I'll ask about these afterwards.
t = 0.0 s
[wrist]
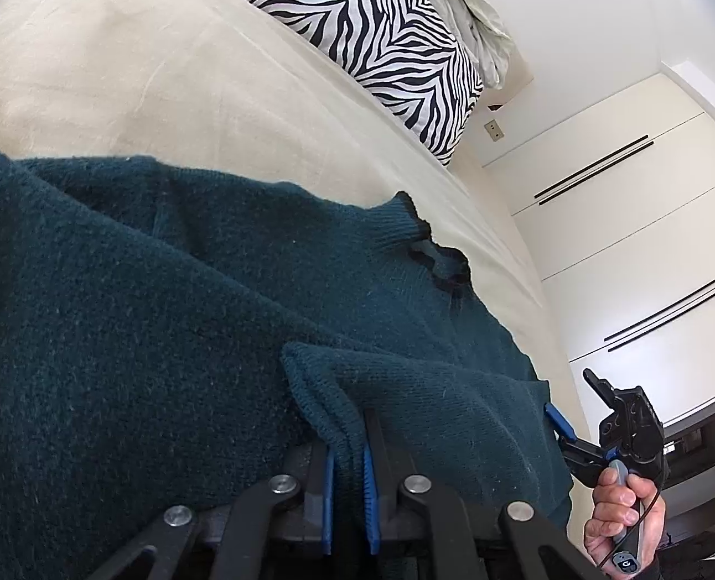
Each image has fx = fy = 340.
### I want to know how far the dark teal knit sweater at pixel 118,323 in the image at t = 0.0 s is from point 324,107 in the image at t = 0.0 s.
25.7cm

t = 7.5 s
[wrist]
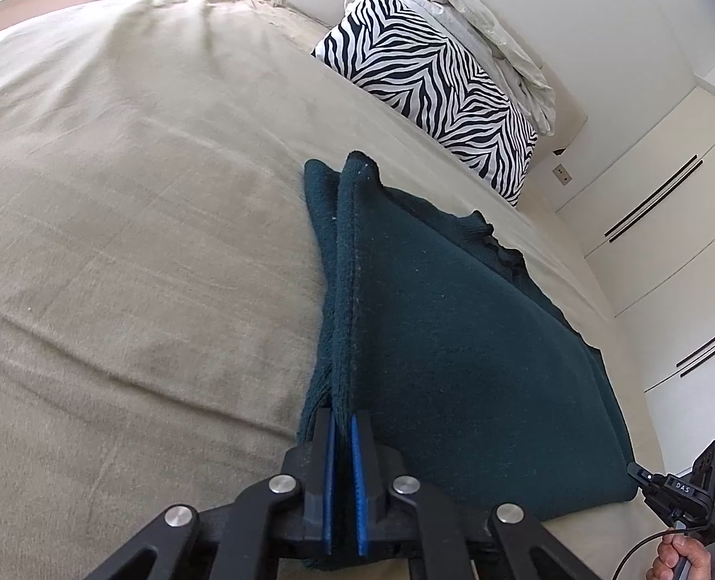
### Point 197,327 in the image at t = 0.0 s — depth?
8.6cm

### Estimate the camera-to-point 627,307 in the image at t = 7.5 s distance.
155.6cm

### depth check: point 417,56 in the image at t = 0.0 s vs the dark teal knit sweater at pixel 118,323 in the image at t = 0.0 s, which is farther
point 417,56 in the image at t = 0.0 s

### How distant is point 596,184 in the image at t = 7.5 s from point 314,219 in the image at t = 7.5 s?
263.0cm

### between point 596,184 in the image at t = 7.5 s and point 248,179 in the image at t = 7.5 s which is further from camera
point 596,184 in the image at t = 7.5 s

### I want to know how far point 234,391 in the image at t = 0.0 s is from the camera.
9.0cm

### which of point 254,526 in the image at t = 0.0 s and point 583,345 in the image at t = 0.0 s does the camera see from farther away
point 583,345 in the image at t = 0.0 s

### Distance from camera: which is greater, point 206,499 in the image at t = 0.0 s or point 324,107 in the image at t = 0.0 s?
point 324,107 in the image at t = 0.0 s

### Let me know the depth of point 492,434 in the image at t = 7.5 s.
18.3cm

